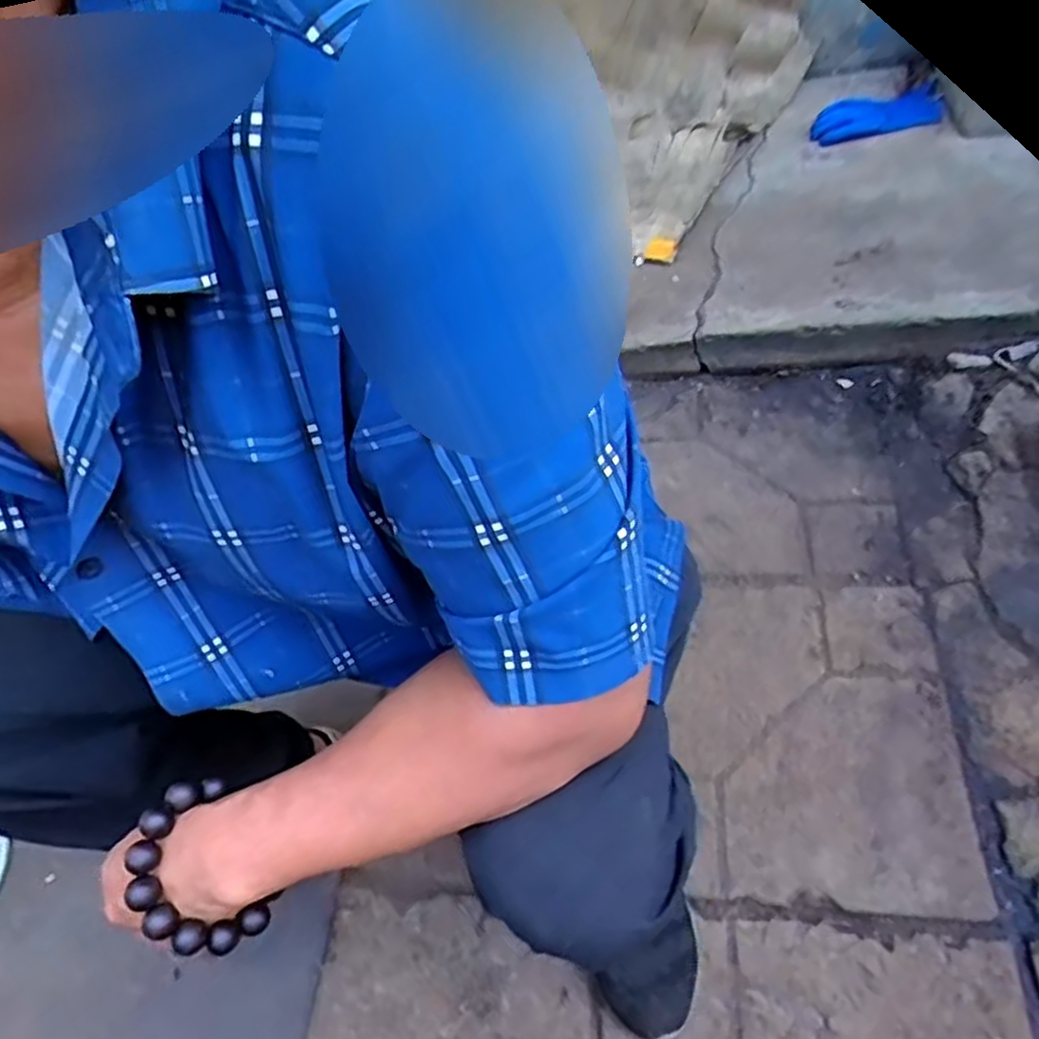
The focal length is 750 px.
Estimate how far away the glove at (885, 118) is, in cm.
152.7
